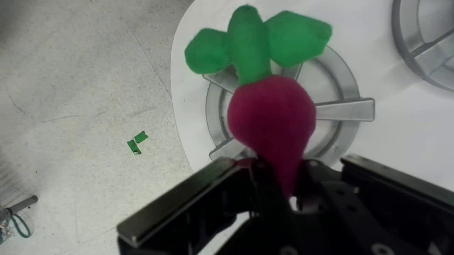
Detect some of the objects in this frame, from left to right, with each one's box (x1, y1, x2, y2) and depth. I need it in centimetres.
- green tape piece: [127, 140, 141, 155]; 77.3 cm
- green tape piece: [134, 131, 148, 143]; 76.4 cm
- gray stove burner: [204, 47, 375, 165]; 20.3 cm
- gray stove burner: [392, 0, 454, 91]; 19.1 cm

